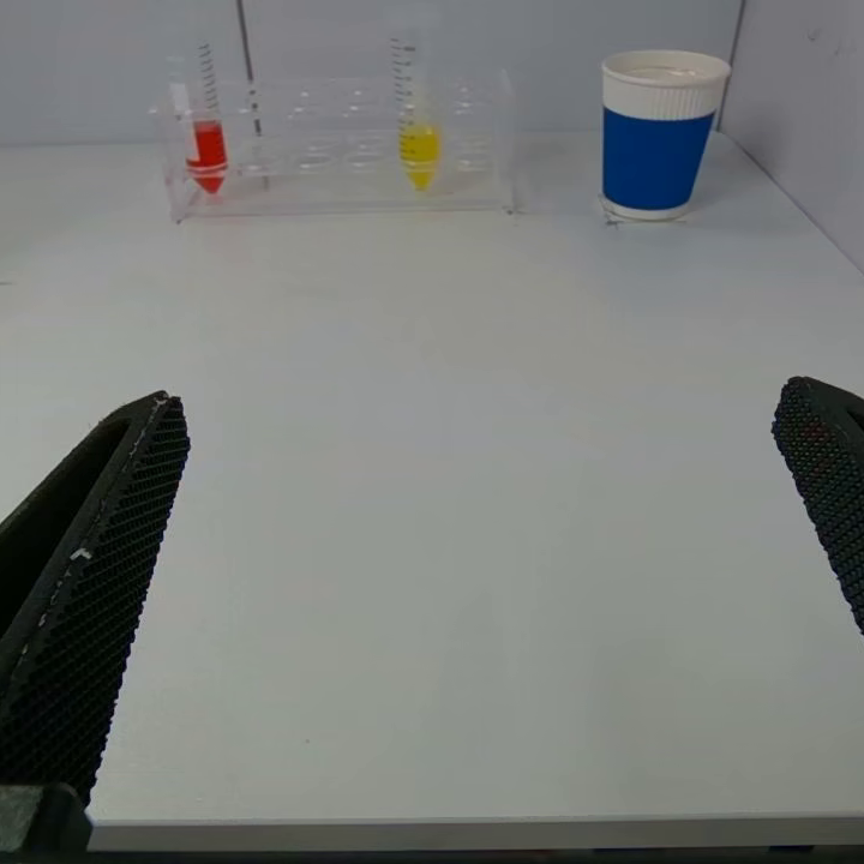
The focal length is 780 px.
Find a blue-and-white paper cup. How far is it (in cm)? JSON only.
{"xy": [663, 85], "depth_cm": 44.7}
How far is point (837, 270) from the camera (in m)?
0.456
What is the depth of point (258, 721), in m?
0.234
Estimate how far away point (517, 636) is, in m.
0.257
